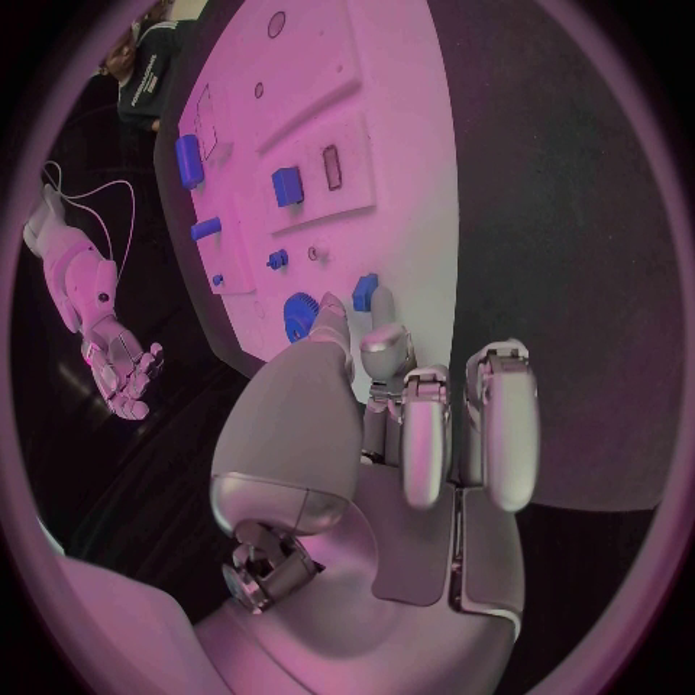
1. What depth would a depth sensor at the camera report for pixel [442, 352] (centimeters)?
14.5cm
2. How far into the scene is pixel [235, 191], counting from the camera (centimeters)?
18.0cm
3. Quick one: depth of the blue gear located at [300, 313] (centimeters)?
19.3cm
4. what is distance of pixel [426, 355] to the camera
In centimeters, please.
15.4cm
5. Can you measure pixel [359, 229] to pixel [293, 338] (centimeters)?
11.7cm
